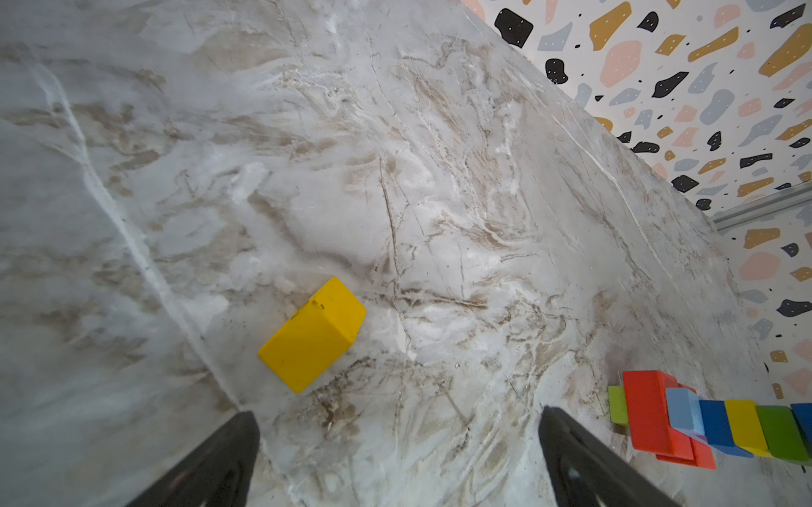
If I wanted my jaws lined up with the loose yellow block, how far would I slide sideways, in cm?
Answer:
left: 4.2 cm
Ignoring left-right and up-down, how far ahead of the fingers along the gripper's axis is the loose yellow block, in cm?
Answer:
5.1 cm
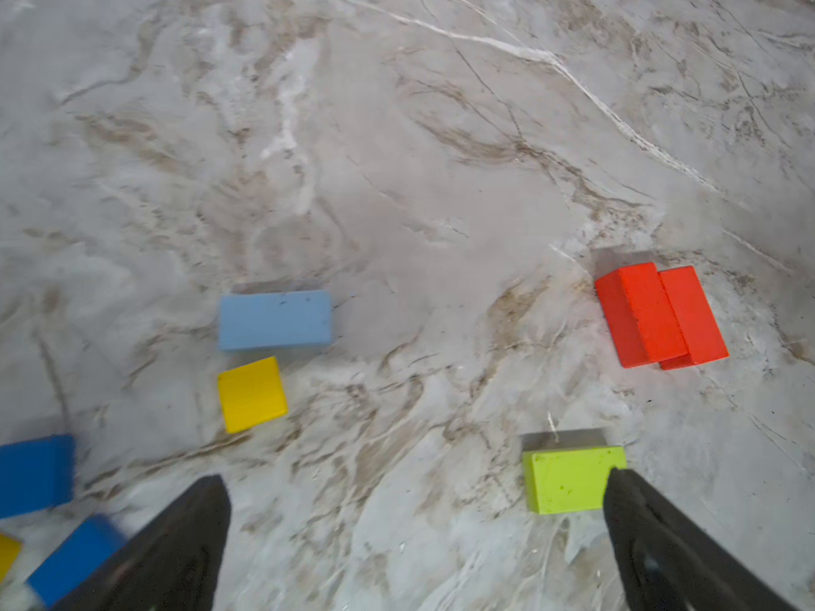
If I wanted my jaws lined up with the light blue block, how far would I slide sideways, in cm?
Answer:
left: 8.1 cm
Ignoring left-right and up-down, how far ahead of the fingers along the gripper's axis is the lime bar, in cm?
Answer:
9.6 cm
